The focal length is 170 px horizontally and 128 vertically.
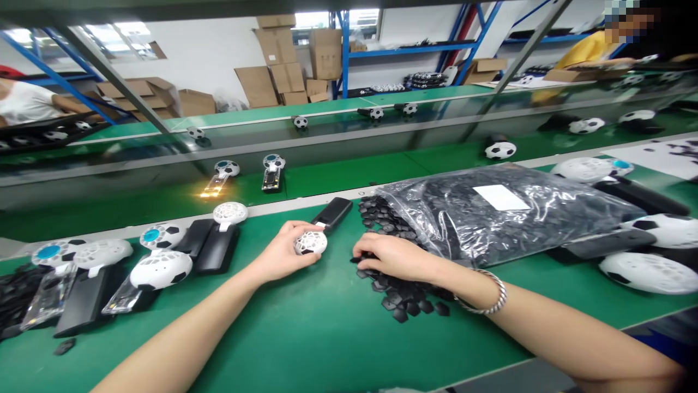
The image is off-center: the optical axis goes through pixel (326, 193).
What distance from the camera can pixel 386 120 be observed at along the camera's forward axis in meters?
0.868

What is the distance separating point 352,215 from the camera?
0.372 meters

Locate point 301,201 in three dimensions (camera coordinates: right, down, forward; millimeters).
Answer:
(-62, 25, 426)

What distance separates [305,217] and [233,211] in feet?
0.478

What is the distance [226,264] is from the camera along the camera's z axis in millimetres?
295

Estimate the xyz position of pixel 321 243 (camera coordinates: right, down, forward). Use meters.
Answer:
(-0.007, 0.109, 0.283)

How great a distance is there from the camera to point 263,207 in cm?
41.3

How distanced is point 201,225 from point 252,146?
47.0 centimetres

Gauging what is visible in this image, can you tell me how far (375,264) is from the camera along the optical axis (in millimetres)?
256

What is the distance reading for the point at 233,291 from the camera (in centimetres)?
20.5

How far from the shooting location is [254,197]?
1.488ft

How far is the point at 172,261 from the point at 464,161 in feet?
2.528

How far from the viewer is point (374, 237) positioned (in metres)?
0.272

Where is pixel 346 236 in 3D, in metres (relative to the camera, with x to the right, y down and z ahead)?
(0.040, 0.111, 0.332)

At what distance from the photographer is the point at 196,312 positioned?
0.199 m

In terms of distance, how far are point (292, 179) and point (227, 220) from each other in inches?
9.15
